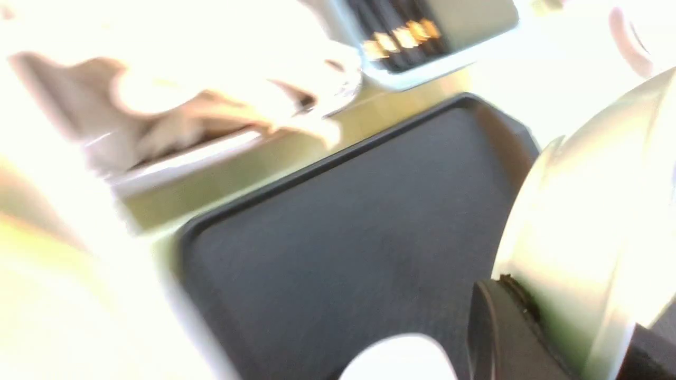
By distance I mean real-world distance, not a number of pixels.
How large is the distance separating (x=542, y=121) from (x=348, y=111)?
27.8 cm

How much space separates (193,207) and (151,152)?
67mm

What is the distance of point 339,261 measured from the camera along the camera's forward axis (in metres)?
0.42

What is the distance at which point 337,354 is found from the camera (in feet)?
1.32

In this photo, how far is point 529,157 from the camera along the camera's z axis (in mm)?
533

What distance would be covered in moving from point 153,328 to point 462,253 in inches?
11.78

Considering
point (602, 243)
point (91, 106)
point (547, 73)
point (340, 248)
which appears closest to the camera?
point (602, 243)

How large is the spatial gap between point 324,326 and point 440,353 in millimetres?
123

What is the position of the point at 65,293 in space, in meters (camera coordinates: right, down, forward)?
(-0.186, 0.066, 0.324)

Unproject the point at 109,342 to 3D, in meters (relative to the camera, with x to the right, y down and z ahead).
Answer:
(-0.159, 0.101, 0.329)

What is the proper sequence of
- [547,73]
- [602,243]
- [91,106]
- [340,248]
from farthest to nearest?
1. [547,73]
2. [340,248]
3. [91,106]
4. [602,243]

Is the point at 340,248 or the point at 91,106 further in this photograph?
the point at 340,248

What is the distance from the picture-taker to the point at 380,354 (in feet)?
1.33

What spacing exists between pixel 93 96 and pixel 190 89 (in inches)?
2.55

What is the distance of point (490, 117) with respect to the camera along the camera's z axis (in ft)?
1.74

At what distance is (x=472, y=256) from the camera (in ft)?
1.62

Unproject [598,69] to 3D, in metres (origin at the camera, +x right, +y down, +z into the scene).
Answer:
(0.365, -0.179, 0.678)

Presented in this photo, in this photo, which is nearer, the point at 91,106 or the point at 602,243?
the point at 602,243

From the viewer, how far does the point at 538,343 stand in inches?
3.51

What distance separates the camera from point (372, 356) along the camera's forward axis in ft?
1.32

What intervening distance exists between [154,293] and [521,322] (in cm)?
30.9

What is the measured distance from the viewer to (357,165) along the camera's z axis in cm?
45.3

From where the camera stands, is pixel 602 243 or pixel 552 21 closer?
pixel 602 243
